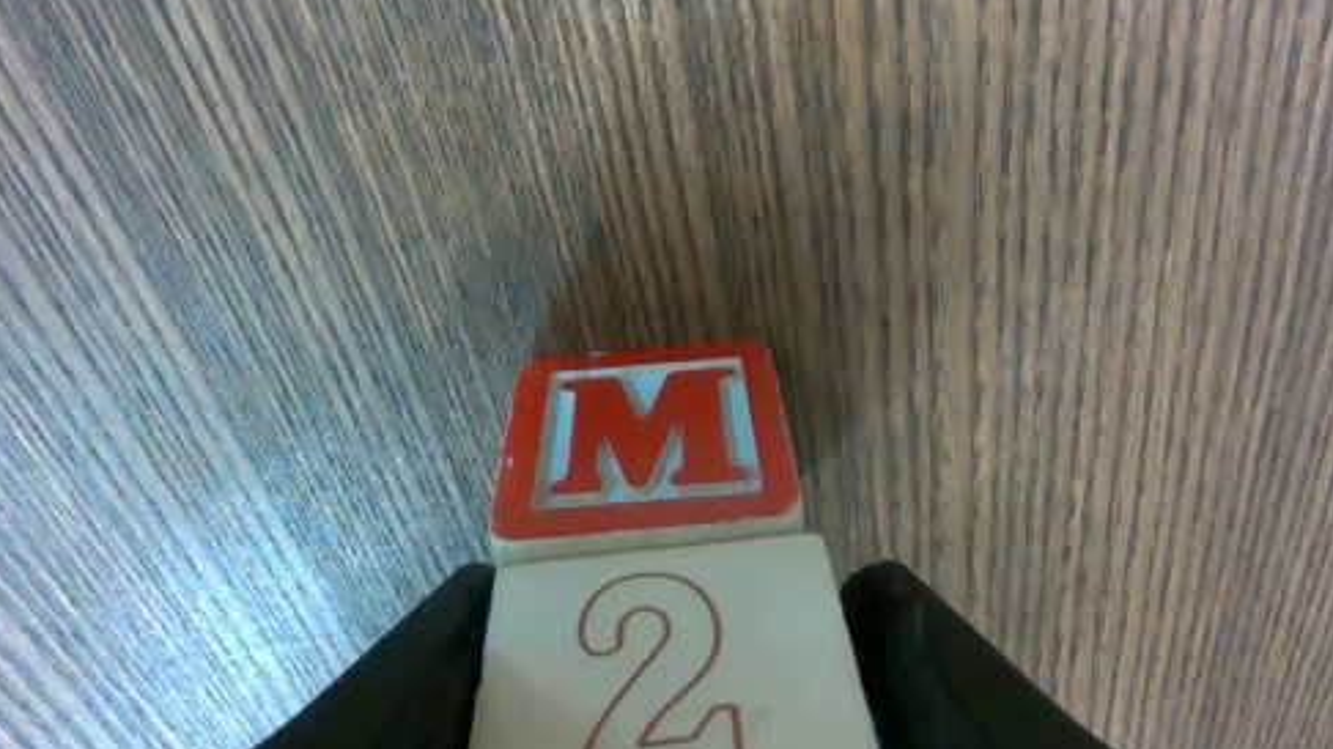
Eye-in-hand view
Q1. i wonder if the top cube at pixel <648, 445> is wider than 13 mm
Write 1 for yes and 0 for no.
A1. 1

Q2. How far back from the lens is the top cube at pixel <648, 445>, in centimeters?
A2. Approx. 9.3 cm

